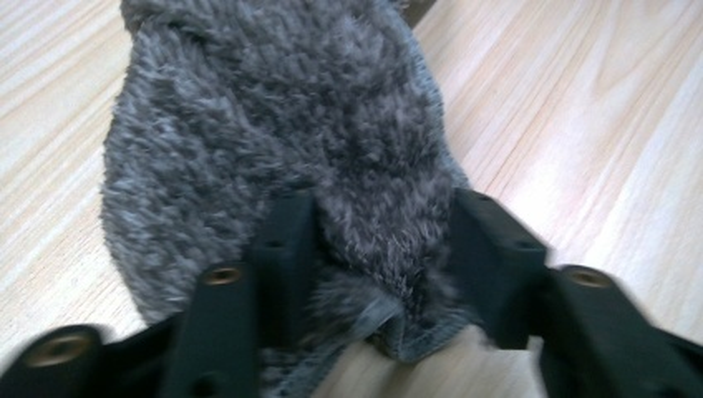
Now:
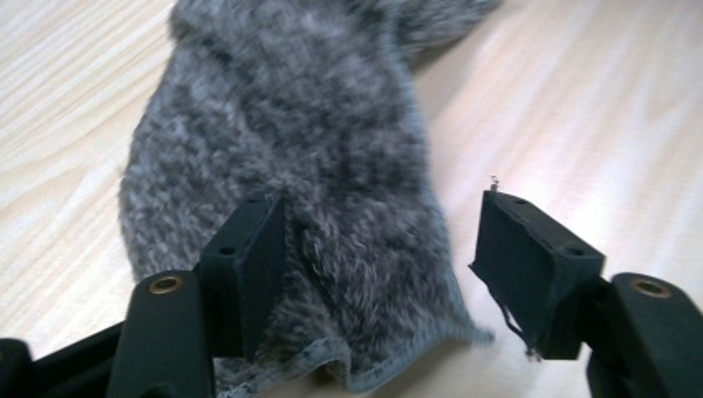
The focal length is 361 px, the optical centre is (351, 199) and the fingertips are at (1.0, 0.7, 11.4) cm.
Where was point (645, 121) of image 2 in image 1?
[591, 96]
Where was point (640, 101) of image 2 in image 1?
[587, 74]
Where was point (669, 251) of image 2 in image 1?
[609, 236]
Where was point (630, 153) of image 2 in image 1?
[574, 132]
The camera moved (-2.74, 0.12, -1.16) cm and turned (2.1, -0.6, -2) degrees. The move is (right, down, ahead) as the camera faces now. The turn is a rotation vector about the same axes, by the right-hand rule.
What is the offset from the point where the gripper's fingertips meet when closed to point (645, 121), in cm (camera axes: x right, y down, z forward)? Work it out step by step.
Match in image 1: (591, 96)
Lens distortion: small
With the camera's turn undone = (591, 96) rotated by (-2.1, 0.6, 2) degrees = (597, 118)
Disparity in x = 597 - 645 = -48 px
Pixels from centre = 597 - 351 = 246 px
Depth = (focal length · move right - pixels from centre · move ahead) / disparity = (361 · (-2.74) - 246 · (-1.16)) / (-48) = (-989.14 - (-285.36)) / (-48) = -703.78 / (-48) = 14.7 cm
Right of the camera = (x - centre x) · depth / focal length = (645 - 351) · 14.7 / 361 = 12.0 cm
Down from the camera = (y - centre y) · depth / focal length = (121 - 199) · 14.7 / 361 = -3.2 cm
From the fingertips = (right, down, depth) - fingertips = (12.0, -3.2, 14.7) - (1.0, 0.7, 11.4) = (11.0, -3.9, 3.3) cm
Would closing now pinch that exact spot? no
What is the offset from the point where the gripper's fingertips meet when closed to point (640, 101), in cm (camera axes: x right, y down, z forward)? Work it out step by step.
Match in image 1: (587, 74)
Lens distortion: small
With the camera's turn undone = (587, 74) rotated by (-2.1, 0.6, 2) degrees = (594, 96)
Disparity in x = 594 - 640 = -46 px
Pixels from centre = 594 - 351 = 243 px
Depth = (focal length · move right - pixels from centre · move ahead) / disparity = (361 · (-2.74) - 243 · (-1.16)) / (-46) = (-989.14 - (-281.88)) / (-46) = -707.26 / (-46) = 15.4 cm
Right of the camera ≈ 12.5 cm
Down from the camera ≈ -4.2 cm
From the fingertips = (right, down, depth) - fingertips = (12.5, -4.2, 15.4) - (1.0, 0.7, 11.4) = (11.5, -4.9, 4.0) cm
Would closing now pinch that exact spot? no
